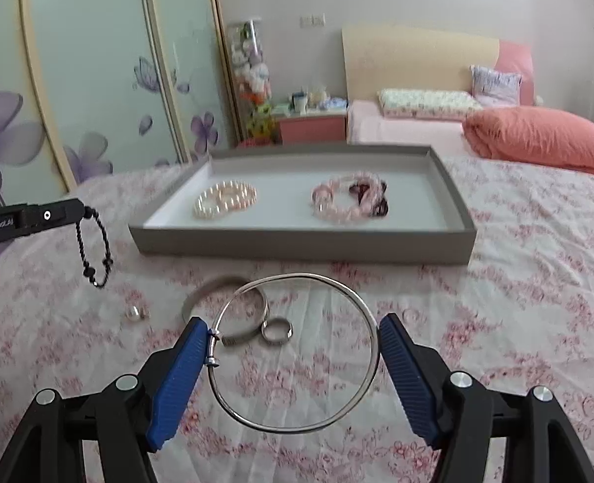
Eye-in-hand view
Q: Which object lies further away from the lens, the spot at pixel (185,261) or the spot at pixel (472,227)? Answer in a sentence.
A: The spot at pixel (185,261) is deeper.
Q: Is the spot at pixel (388,100) farther from the camera than the spot at pixel (253,109)? Return a boolean.
A: False
Q: I want to know how far the spot at pixel (504,246) is from the camera. [mm] Tell me briefly.
A: About 239 mm from the camera.
Q: Please report the distance between the lens and the spot at pixel (224,239). [mm] Answer in a sentence.
A: It's 259 mm away.
Q: the depth at the spot at pixel (96,301)? [mm] Tell me briefly.
A: Somewhere near 244 mm.
